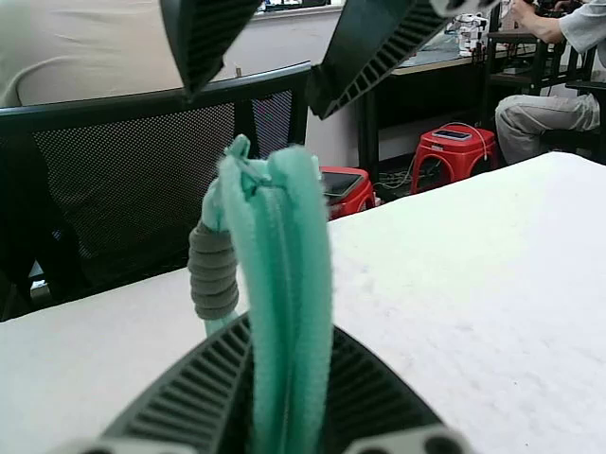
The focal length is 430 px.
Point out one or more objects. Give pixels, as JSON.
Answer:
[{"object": "mint-green pouch", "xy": [284, 274]}]

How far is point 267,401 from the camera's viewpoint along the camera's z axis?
3.85 inches
